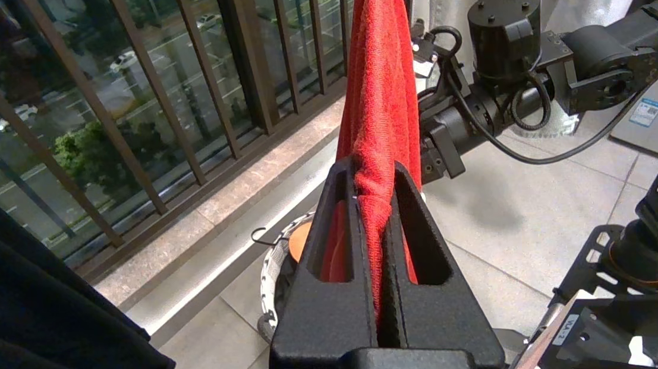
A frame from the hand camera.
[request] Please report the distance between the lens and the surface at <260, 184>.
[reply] 1133 mm
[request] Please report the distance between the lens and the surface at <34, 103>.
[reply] 749 mm
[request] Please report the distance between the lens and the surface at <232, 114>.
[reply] 1135 mm
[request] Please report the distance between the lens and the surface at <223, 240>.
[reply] 1122 mm
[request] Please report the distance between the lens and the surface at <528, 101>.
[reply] 371 mm
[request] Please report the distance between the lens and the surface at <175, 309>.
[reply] 1077 mm
